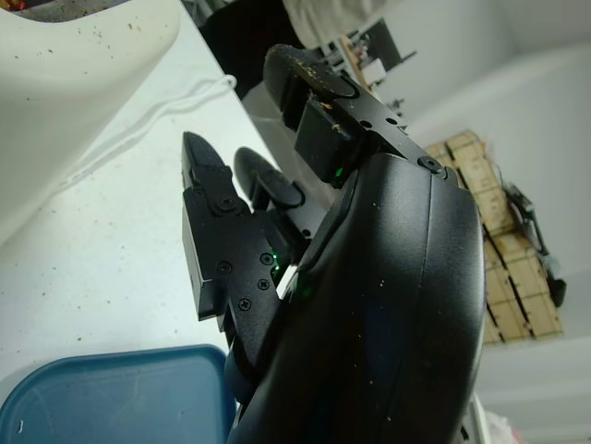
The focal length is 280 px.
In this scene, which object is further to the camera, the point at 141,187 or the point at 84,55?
the point at 141,187

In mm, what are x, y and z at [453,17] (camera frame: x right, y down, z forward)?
(1749, -2079, 2839)

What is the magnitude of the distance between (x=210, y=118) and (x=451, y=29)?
11.686 ft

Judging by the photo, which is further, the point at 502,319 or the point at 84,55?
the point at 502,319

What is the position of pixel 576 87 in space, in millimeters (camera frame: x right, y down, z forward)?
(2679, -1193, 2443)

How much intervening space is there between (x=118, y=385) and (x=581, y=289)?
375.3 cm

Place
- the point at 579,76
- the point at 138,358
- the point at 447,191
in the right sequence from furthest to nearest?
the point at 579,76 → the point at 138,358 → the point at 447,191

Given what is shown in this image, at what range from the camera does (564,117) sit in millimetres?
2492

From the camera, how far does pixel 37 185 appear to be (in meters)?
0.12

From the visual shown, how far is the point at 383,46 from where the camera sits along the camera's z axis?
10.196 ft

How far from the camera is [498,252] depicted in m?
2.63

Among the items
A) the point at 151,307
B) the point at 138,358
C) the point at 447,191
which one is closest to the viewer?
the point at 447,191

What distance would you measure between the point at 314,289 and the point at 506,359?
11.986ft

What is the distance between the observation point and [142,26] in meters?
0.10

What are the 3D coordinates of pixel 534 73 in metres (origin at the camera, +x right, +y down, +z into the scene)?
(2.346, -1.354, 2.551)

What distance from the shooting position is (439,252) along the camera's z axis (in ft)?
0.20

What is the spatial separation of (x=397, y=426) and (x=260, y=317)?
0.115ft

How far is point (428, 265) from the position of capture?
0.06 metres

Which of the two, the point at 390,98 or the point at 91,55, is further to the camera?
the point at 390,98

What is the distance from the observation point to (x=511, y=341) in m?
2.66

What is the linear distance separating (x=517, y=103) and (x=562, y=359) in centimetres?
247.2

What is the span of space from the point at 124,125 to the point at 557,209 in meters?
3.54

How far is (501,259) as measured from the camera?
8.612ft
